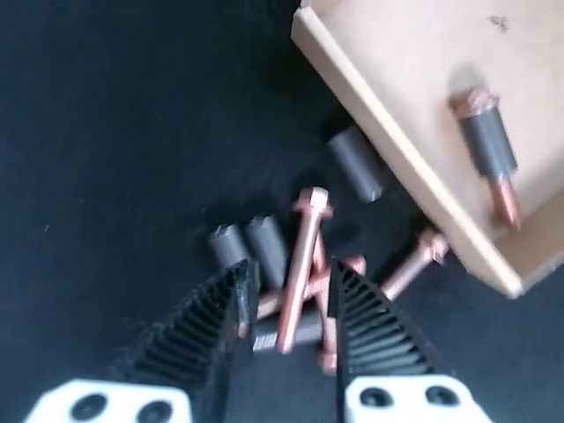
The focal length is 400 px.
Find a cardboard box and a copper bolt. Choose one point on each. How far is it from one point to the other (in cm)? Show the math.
Cardboard box: at (392, 59), depth ≈ 20.7 cm
Copper bolt: at (312, 203), depth ≈ 20.5 cm
Gap in the image plane ≈ 8.5 cm
Depth gap = 20.7 − 20.5 = 0.2 cm
Distance = √(gap in the image plane² + depth gap²) = √(8.5² + 0.2²) = 8.5 cm
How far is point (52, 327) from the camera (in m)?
0.216
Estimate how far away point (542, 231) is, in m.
0.206
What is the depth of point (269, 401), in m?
0.234
